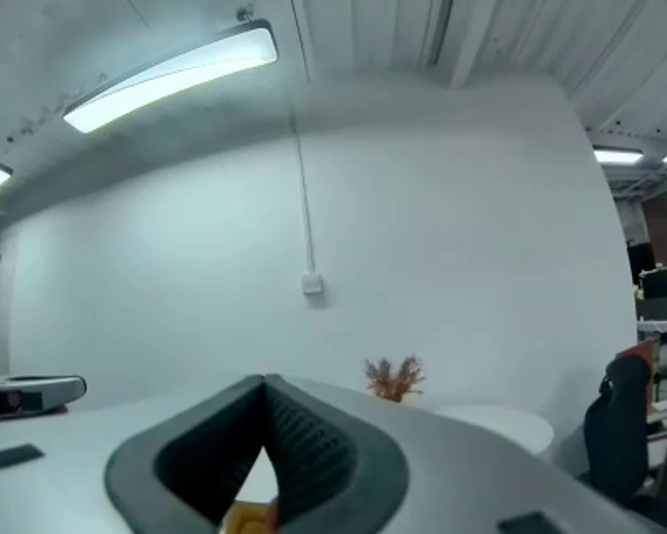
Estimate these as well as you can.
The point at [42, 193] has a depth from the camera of 1397 mm.
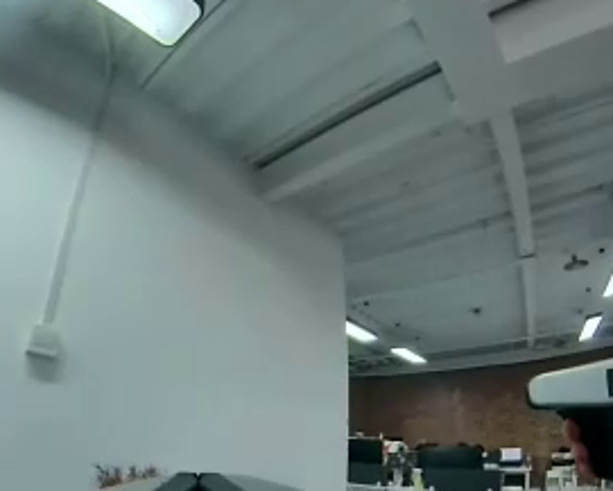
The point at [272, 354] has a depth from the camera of 1659 mm.
